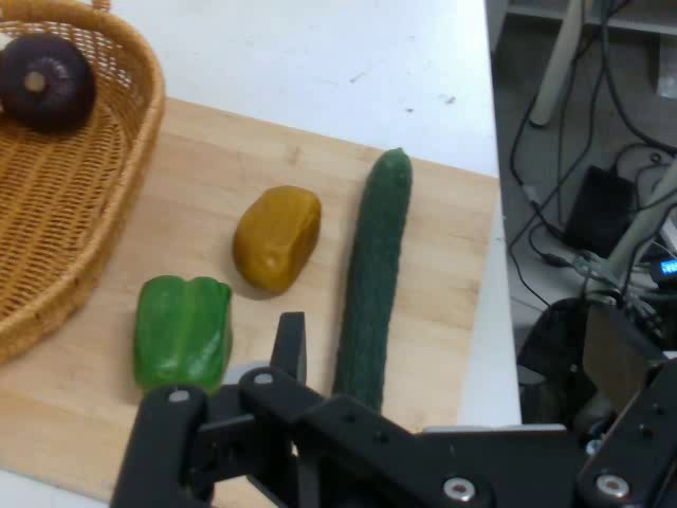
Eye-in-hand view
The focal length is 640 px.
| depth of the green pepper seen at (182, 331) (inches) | 16.4 |
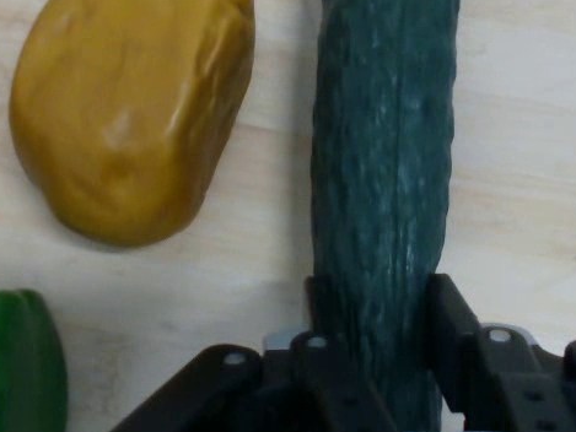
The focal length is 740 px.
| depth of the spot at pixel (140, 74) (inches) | 7.5 |
